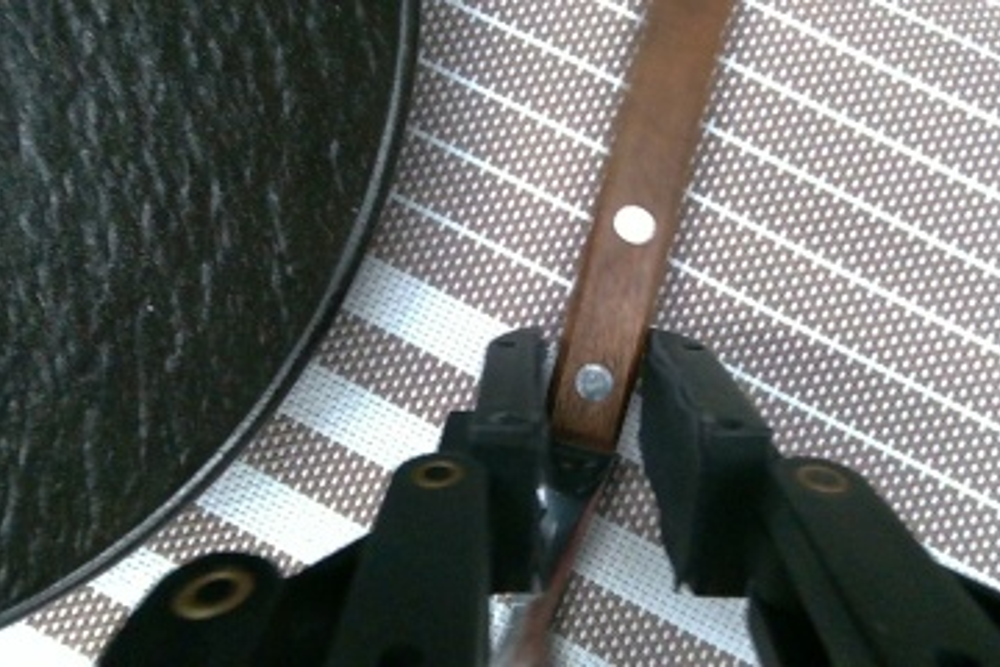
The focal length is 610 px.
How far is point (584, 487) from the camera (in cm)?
9.0
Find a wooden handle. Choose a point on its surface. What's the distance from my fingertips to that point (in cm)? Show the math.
Where the fingertips would meet: at (580, 368), depth ≈ 11.2 cm
Wooden handle: at (656, 123), depth ≈ 9.0 cm
Forward = object depth − fingertip depth = 9.0 − 11.2 = -2.2 cm
Right of the fingertips ≈ 1.0 cm
Down from the fingertips ≈ -3.8 cm
Straight-line distance = √(forward² + right² + down²) = √((-2.2)² + 1.0² + (-3.8)²) = 4.5 cm
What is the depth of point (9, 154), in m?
0.110
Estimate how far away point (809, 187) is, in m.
0.115
